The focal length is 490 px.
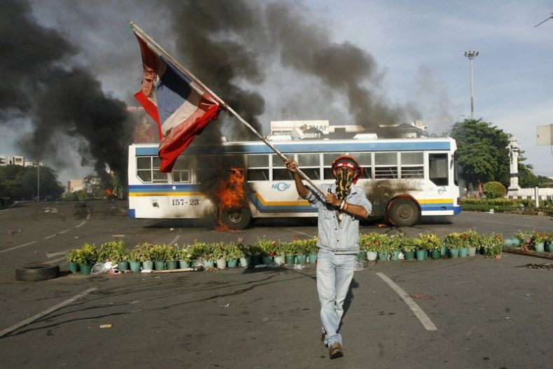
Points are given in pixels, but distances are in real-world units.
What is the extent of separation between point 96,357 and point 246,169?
535 inches

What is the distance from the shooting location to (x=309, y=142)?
18219 millimetres

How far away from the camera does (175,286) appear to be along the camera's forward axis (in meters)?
8.05

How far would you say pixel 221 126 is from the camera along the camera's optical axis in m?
21.1

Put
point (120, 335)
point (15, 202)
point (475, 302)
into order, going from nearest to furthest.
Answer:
point (120, 335) → point (475, 302) → point (15, 202)

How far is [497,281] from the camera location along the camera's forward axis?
7504 mm

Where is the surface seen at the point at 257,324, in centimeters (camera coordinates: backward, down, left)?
(-564, 161, 21)

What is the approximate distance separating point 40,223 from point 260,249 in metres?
18.0

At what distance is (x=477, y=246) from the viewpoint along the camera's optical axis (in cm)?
1005

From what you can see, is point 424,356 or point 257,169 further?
point 257,169

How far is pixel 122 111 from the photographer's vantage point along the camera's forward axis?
36281mm

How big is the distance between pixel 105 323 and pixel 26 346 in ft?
3.16

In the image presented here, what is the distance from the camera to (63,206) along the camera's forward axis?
40.1 meters

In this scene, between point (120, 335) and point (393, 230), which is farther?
point (393, 230)

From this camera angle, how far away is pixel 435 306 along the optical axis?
20.3ft

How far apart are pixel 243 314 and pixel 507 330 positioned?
299cm

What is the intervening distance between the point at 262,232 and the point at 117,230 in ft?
19.9

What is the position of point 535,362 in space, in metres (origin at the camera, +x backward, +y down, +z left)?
(-4.19, 1.52, -2.21)

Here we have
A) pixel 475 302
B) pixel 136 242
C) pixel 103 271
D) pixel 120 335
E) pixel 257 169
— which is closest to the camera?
pixel 120 335

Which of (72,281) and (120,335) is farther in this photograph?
(72,281)

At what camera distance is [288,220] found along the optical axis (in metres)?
21.6

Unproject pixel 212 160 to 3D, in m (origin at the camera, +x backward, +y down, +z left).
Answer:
(-18.05, -0.88, 2.36)

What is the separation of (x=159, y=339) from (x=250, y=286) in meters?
2.83
